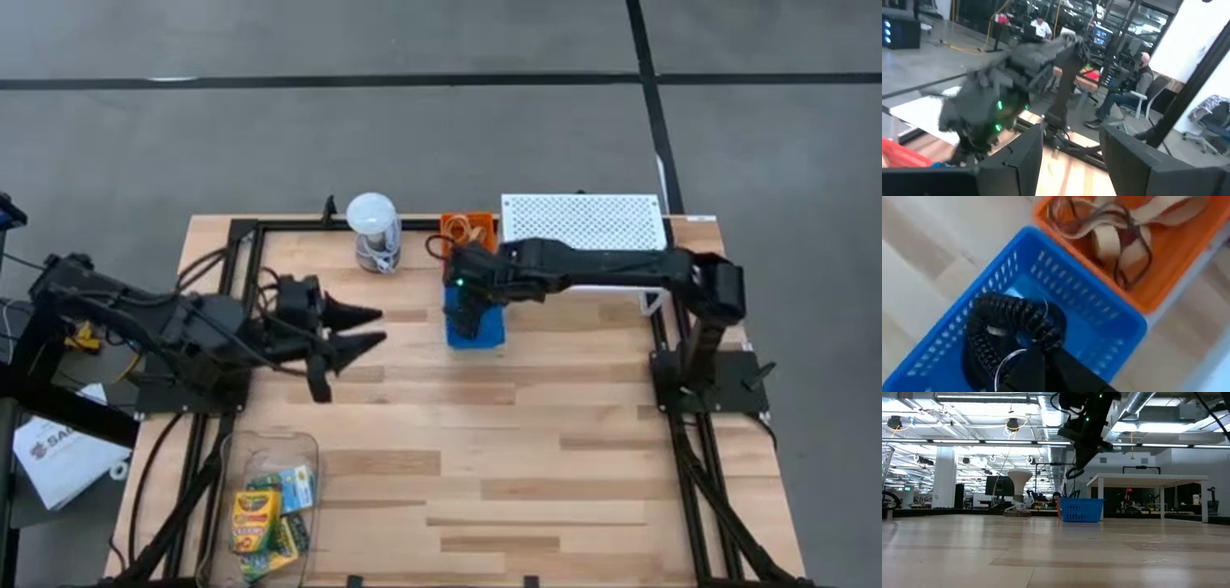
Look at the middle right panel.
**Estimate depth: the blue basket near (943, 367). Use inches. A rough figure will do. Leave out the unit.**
9

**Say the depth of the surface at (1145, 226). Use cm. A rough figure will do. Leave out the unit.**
27

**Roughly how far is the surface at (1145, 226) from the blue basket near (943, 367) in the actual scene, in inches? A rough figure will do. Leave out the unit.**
8

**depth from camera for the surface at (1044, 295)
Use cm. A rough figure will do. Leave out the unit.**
26

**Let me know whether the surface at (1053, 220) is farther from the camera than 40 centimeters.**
no

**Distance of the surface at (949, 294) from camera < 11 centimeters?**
no

